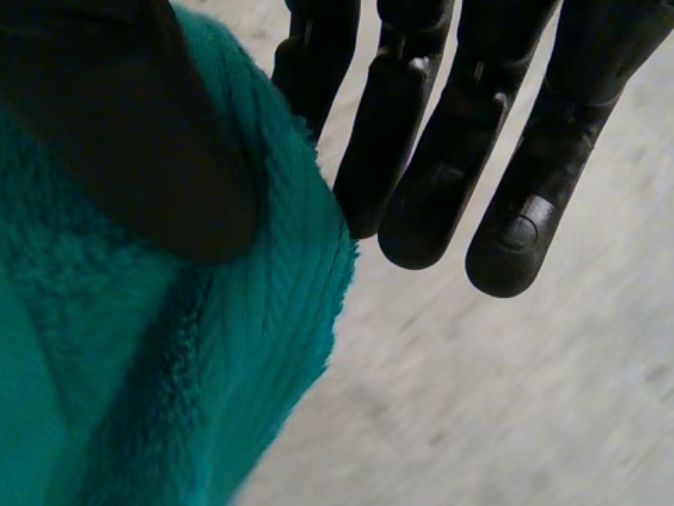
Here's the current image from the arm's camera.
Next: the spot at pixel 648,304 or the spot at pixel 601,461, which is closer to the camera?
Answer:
spot at pixel 601,461
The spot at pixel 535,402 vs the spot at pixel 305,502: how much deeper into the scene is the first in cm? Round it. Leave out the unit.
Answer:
7
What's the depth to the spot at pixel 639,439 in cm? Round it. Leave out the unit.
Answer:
56
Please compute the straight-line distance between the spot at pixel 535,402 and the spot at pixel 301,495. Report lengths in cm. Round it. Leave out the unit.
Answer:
26
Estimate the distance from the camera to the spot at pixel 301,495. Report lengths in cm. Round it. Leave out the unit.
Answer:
49
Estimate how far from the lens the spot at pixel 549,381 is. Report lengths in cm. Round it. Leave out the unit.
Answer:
58
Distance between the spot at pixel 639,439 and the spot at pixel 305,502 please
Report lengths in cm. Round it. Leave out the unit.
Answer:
35
